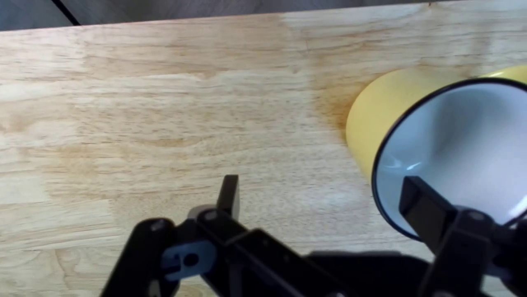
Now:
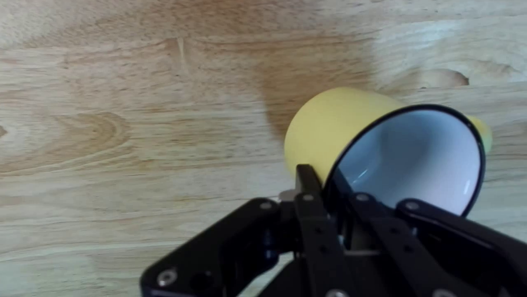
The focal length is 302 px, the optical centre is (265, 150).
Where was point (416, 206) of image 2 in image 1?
on the gripper
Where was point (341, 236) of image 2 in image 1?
on the gripper
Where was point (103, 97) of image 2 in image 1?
hidden
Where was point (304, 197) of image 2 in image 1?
on the gripper
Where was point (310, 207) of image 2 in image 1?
on the gripper
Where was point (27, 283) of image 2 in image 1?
out of view
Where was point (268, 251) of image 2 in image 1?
on the gripper
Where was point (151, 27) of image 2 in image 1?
hidden
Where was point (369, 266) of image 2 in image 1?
on the gripper
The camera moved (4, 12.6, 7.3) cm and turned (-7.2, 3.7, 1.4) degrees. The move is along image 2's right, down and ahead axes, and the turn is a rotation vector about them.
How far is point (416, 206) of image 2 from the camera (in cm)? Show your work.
In image 1: it moves with the camera, so can't triangulate
Depth ≈ 11.9 cm
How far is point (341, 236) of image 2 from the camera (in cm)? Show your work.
In image 1: it moves with the camera, so can't triangulate
Depth ≈ 13.6 cm
